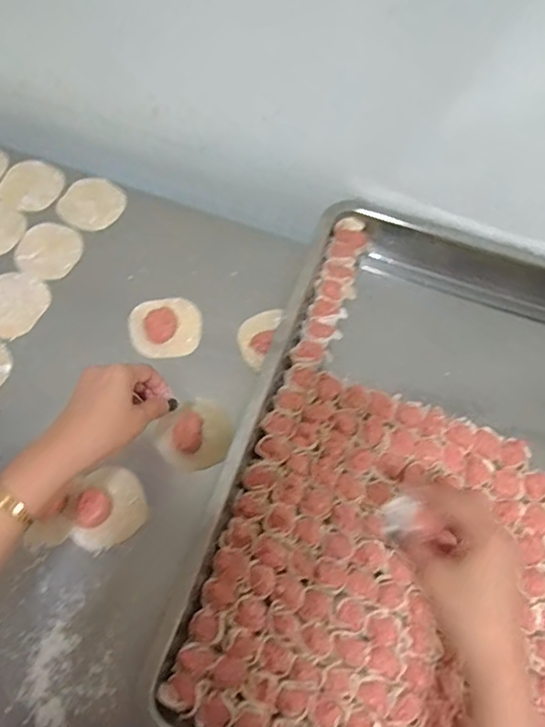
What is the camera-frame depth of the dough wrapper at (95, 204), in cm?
69.3
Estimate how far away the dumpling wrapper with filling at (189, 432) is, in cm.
58.2
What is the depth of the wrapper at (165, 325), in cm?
62.8
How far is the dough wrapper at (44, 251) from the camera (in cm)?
67.0
